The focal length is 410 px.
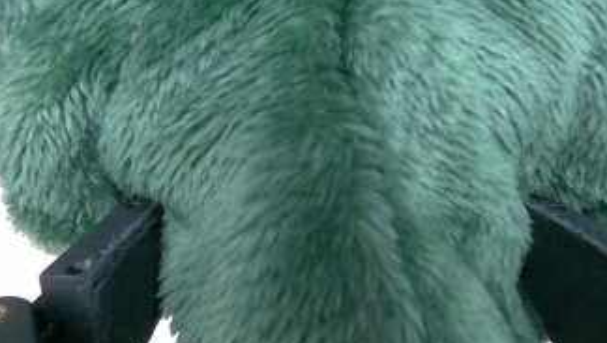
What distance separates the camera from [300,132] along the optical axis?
7.3cm

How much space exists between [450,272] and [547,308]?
30 millimetres

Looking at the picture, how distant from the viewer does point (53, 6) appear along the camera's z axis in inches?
3.18

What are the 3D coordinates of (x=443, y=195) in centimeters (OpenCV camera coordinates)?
(2.6, 0.5, 7.6)

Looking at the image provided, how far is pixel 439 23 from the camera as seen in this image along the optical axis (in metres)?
0.077

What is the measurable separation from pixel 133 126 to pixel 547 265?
9.0cm

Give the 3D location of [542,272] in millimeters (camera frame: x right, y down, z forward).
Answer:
(50, 21, 84)

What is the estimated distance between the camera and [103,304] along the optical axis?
69mm

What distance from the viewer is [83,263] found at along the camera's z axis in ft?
0.222

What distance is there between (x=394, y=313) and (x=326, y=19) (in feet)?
0.176

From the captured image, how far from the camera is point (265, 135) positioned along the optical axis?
74 mm

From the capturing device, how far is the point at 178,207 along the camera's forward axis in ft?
0.268

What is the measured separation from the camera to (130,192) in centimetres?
8.8

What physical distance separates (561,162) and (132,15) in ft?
0.309

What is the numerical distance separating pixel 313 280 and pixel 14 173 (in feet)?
0.221

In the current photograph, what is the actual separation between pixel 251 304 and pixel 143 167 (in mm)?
36

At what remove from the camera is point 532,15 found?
3.11 inches

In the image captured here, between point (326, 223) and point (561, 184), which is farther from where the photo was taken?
point (561, 184)

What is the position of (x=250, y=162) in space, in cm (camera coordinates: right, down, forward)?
(-1.0, -0.2, 7.5)

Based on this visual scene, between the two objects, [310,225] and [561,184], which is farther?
[561,184]
